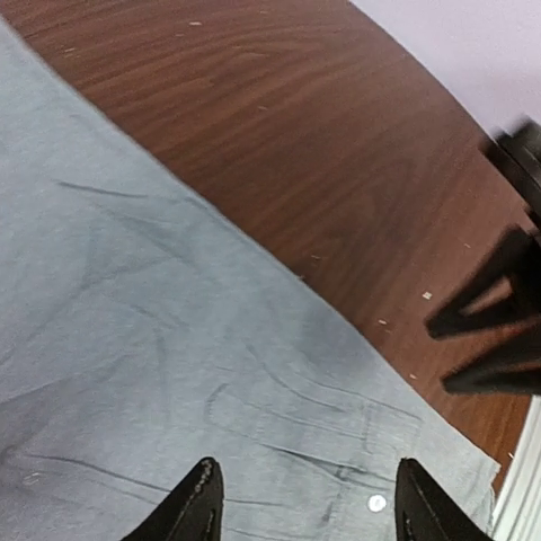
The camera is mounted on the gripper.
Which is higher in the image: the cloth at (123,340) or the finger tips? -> In the image, the cloth at (123,340) appears higher than the finger tips.
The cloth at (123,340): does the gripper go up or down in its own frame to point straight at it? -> To aim directly at the cloth at (123,340), the end effector must shift, in its own frame, down.
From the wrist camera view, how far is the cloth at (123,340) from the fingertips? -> The Euclidean distance from the gripper fingertips to the cloth at (123,340) is 14.1 cm.
